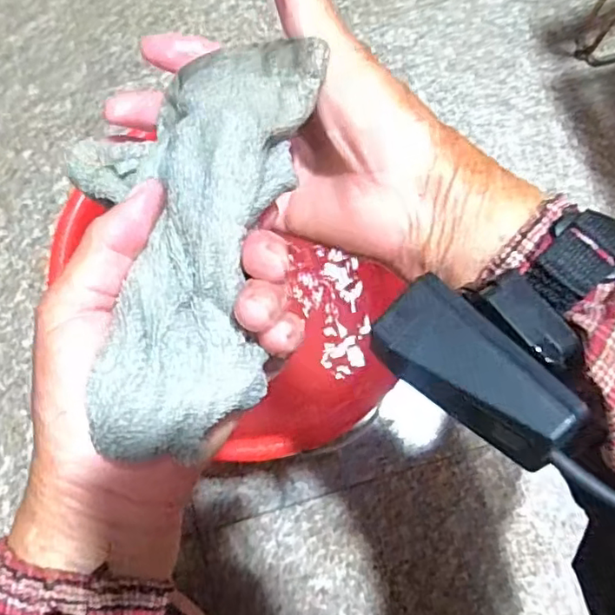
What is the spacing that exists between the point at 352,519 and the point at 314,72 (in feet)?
1.893

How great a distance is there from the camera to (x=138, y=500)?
0.676ft

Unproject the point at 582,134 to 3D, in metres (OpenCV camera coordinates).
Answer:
(0.373, -0.235, 0.808)

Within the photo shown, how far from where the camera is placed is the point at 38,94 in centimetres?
82.5

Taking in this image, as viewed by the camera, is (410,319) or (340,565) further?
(340,565)

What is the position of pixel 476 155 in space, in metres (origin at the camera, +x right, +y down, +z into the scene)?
(0.065, -0.058, 0.229)

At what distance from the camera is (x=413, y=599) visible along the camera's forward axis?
26.56 inches

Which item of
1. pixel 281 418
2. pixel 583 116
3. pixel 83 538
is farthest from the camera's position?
pixel 583 116

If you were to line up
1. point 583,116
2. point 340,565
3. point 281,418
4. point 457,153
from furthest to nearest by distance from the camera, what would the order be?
point 583,116
point 340,565
point 281,418
point 457,153

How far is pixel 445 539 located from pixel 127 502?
0.574 meters

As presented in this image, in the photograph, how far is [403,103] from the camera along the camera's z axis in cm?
22.7

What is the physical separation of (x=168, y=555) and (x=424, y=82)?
2.446 feet

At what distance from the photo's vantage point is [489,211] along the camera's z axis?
22.2 cm

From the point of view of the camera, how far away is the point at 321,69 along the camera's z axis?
22.4 centimetres

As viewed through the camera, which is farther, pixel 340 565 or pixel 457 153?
pixel 340 565

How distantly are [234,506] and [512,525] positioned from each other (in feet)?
1.080

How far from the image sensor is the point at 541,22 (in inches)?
33.45

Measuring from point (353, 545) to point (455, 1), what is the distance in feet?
2.473

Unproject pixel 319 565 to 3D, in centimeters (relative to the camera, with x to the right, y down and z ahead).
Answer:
(1.3, 29.8, 68.1)

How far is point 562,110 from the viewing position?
819 millimetres

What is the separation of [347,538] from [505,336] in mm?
560

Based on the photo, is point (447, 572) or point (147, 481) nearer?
point (147, 481)

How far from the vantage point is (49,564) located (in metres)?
0.195
